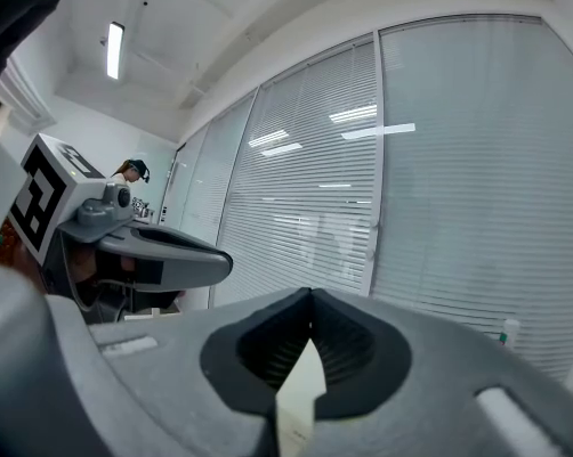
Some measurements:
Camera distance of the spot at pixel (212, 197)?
The camera is 1.475 m from the spot at pixel (212, 197).

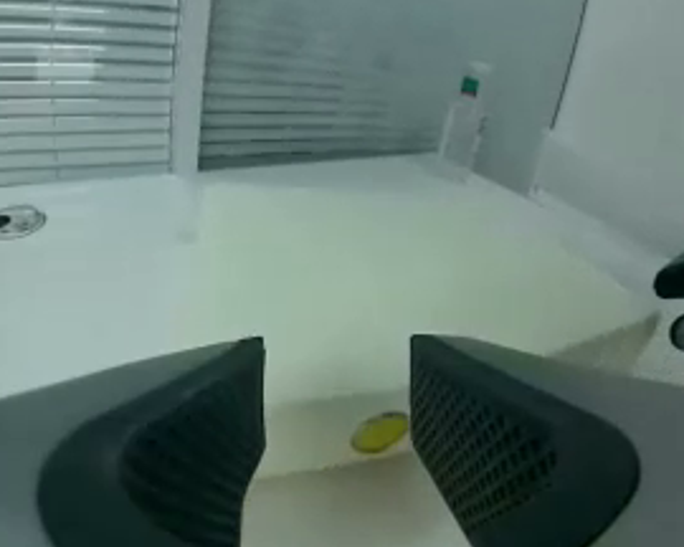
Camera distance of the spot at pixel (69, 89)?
The camera is 0.359 m from the spot at pixel (69, 89).

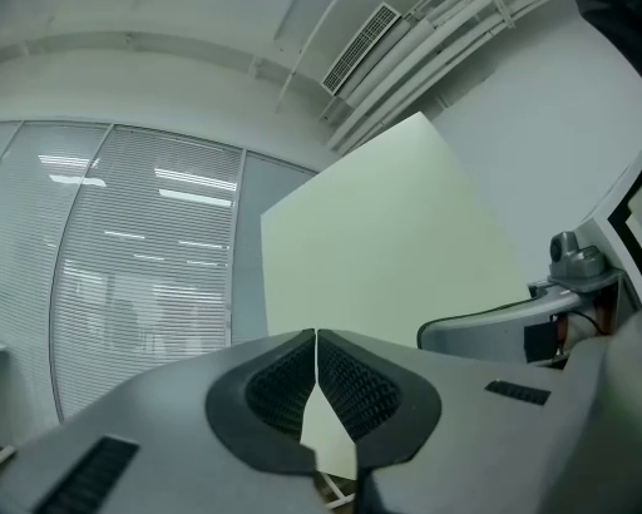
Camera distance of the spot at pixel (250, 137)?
The camera is 1.438 m from the spot at pixel (250, 137).

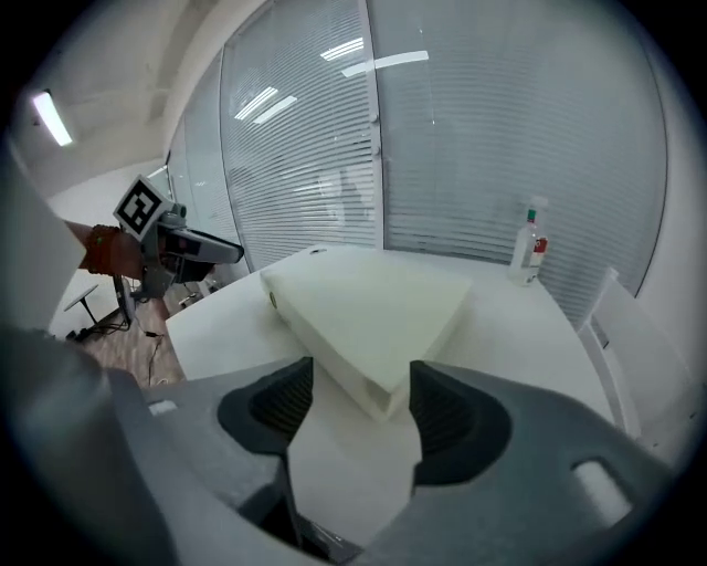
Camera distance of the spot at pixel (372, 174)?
The camera is 0.510 m from the spot at pixel (372, 174).

